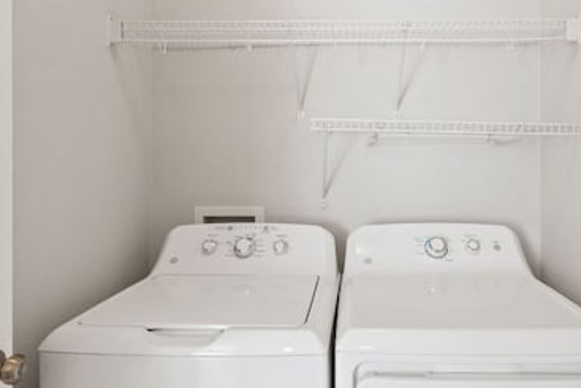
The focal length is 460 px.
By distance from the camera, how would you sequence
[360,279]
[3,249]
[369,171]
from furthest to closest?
[369,171]
[360,279]
[3,249]

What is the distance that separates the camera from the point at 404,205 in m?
1.82

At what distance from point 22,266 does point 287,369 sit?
0.73 meters

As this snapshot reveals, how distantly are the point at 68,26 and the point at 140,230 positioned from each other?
0.80 metres

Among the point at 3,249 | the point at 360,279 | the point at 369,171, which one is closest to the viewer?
the point at 3,249

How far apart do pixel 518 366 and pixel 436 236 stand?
2.17 feet

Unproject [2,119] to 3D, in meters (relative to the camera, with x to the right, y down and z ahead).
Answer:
(-0.55, -0.15, 0.96)

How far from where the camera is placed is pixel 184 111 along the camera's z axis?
6.38 ft

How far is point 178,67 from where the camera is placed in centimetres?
194

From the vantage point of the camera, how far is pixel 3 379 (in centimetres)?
94

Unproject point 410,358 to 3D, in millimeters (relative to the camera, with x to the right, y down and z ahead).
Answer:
(281, 379, 1040)

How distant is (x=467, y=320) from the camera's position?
1122 mm

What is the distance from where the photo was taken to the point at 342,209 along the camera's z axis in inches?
73.3

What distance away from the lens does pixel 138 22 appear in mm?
1693

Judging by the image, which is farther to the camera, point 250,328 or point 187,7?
point 187,7

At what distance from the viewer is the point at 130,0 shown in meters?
1.79

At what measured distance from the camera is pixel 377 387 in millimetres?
1034

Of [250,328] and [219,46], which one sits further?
[219,46]

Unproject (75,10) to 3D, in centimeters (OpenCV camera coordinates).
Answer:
(-64, -56, 146)

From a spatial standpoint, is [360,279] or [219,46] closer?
[360,279]

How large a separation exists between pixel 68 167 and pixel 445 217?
52.6 inches

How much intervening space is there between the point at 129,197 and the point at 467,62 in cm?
142

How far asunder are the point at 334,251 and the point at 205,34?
39.6 inches
